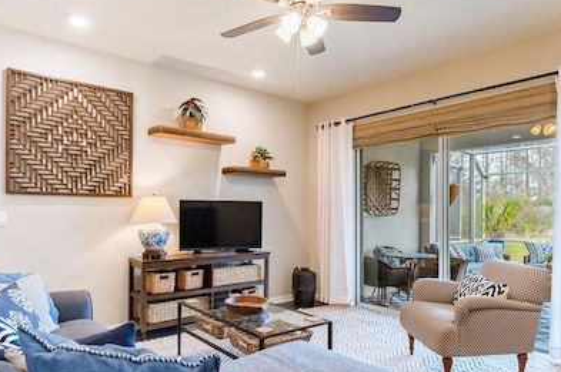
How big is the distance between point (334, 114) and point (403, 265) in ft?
6.96

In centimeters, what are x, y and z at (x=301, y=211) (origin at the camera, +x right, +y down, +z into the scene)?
(29, 37, 544)

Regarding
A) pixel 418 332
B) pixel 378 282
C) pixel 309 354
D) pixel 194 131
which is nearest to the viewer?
pixel 309 354

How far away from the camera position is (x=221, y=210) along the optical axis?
14.2ft

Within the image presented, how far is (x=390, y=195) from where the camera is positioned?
4.94 metres

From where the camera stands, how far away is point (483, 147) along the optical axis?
4210mm

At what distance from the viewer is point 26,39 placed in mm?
3459

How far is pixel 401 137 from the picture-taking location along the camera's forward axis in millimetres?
4426

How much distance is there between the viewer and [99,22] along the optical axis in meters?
3.25

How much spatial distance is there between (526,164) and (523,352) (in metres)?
1.90

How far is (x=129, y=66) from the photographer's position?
401 centimetres

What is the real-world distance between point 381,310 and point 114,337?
3821mm

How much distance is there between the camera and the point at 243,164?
4.86 metres

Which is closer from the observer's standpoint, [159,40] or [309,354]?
[309,354]

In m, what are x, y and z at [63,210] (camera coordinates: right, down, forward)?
(-1.95, 0.23, 3.56)

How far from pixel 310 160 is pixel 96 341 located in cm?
444

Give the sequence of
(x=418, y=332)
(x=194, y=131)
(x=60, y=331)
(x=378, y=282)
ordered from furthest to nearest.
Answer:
(x=378, y=282) → (x=194, y=131) → (x=418, y=332) → (x=60, y=331)

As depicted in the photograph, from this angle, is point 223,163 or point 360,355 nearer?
point 360,355

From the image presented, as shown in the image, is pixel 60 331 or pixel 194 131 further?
pixel 194 131

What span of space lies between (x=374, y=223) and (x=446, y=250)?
1.02m

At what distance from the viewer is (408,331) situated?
3032mm

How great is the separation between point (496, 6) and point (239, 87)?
108 inches

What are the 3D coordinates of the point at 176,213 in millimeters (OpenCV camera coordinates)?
(-1112, 301, 4237)
